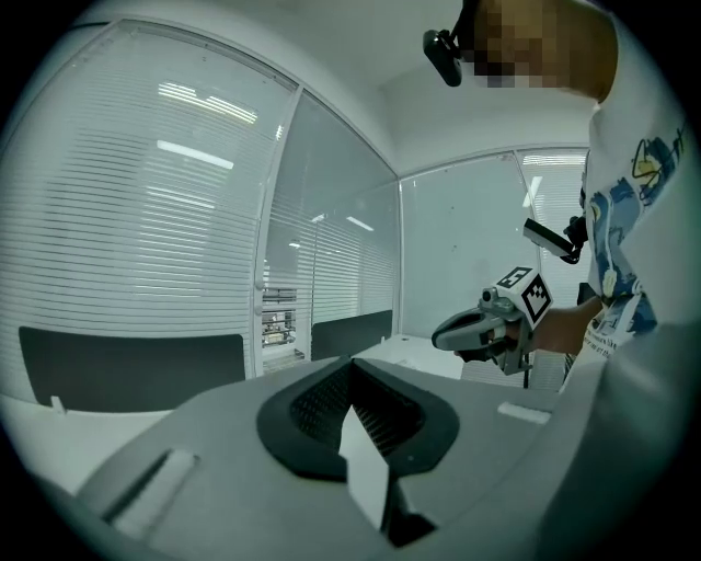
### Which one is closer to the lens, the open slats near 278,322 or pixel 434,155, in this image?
The open slats near 278,322.

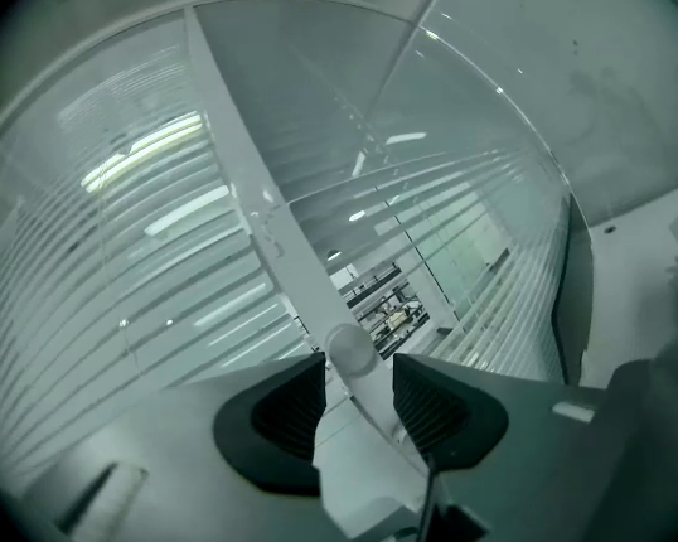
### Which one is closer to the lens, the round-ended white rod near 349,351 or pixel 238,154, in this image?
The round-ended white rod near 349,351.

